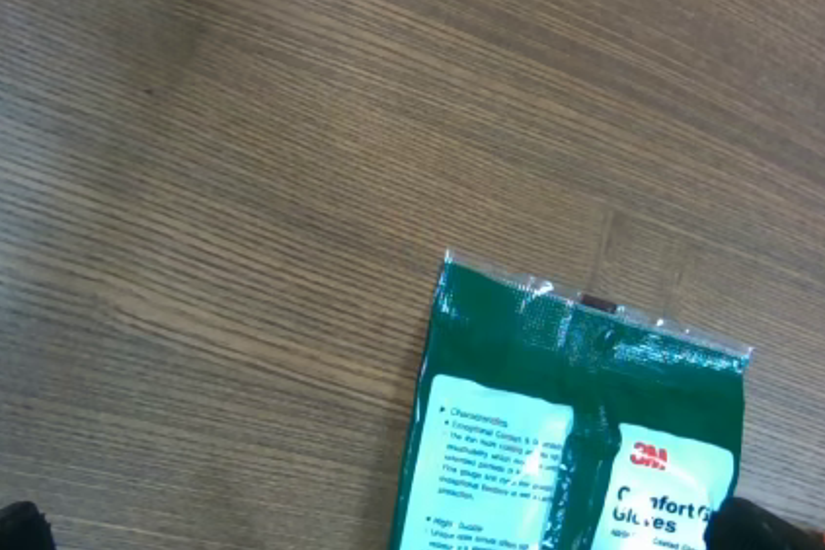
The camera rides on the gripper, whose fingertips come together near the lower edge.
* **forward reach from fingertips to the green packet at pixel (574,445) (mm):** 106
